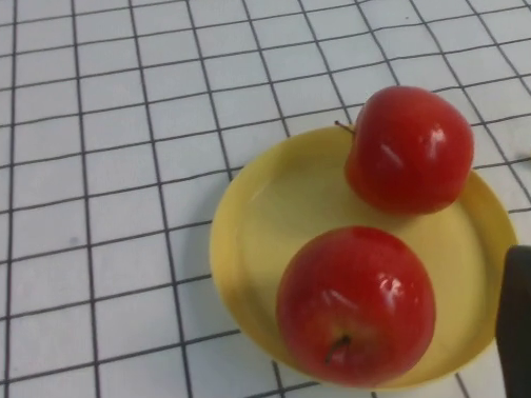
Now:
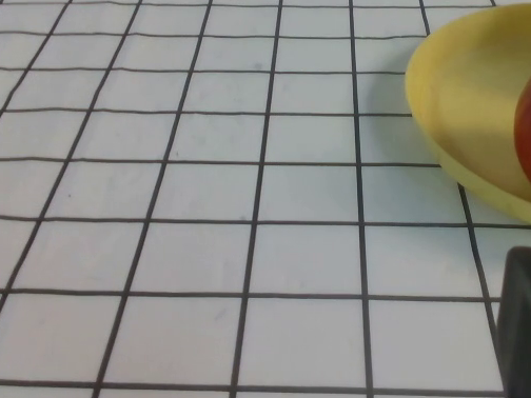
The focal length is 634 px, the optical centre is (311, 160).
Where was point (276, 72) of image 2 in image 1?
[93, 244]
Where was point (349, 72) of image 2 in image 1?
[161, 230]
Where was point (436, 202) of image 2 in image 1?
[252, 371]
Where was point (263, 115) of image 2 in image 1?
[89, 303]
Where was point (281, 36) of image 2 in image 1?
[91, 195]
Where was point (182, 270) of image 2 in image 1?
out of view
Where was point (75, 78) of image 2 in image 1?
out of view
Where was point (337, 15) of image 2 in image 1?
[141, 155]
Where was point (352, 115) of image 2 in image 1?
[171, 284]
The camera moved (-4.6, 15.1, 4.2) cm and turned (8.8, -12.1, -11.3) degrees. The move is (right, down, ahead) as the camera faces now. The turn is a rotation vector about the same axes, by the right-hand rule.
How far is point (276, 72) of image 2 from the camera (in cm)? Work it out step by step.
Same point in image 1: (93, 244)
Lens distortion: small
With the camera's turn undone = (93, 244) rotated by (-8.8, 12.1, 11.3) degrees = (209, 308)
Shift in y = 308 − 72 = 236 px
Pixels from centre = 308 − 160 = 148 px
Depth = (focal length × move down − pixels from centre × move ahead) / shift = (634 × 15.1 − 148 × 4.2) / 236 = (9573.4 − 621.6) / 236 = 8951.8 / 236 = 37.9 cm
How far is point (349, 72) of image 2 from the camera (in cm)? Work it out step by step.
Same point in image 1: (161, 230)
Lens distortion: small
With the camera's turn undone = (161, 230) rotated by (-8.8, 12.1, 11.3) degrees = (275, 309)
Shift in y = 309 − 72 = 237 px
Pixels from centre = 309 − 160 = 149 px
Depth = (focal length × move down − pixels from centre × move ahead) / shift = (634 × 15.1 − 149 × 4.2) / 237 = (9573.4 − 625.8) / 237 = 8947.6 / 237 = 37.8 cm
